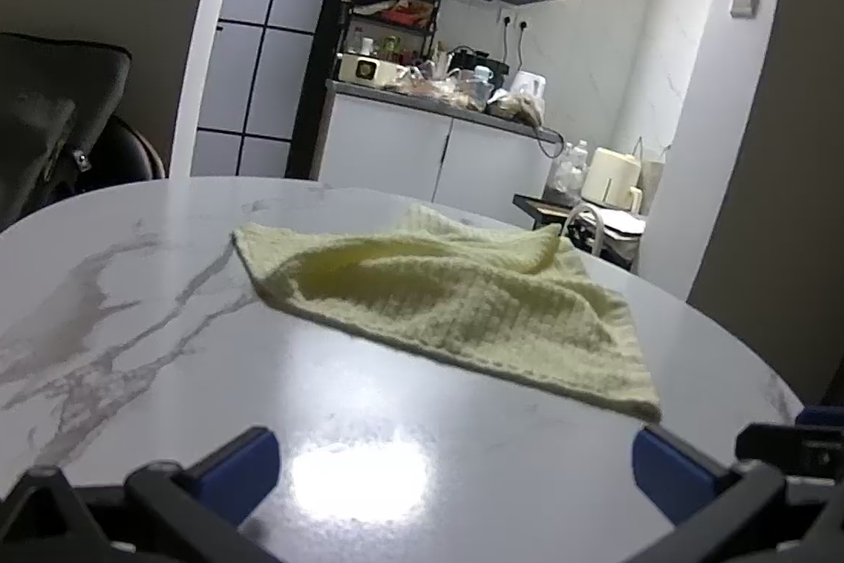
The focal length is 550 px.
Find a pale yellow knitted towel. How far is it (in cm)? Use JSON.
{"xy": [461, 298], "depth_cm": 30.8}
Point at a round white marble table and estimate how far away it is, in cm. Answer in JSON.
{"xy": [112, 313], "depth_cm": 22.5}
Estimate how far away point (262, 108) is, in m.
2.42
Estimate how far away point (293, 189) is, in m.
0.54
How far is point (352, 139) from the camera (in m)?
2.08
